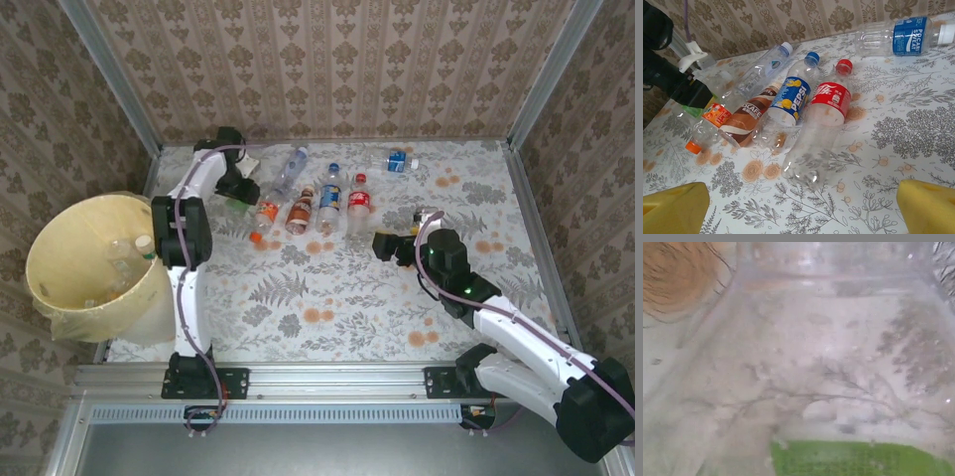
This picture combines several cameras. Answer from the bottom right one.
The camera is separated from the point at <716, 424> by 5.6 in.
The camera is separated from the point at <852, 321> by 5.4 in.
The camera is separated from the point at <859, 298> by 5.3 in.
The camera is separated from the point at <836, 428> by 5.6 in.
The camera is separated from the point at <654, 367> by 5.7 in.
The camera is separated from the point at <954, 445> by 5.3 in.
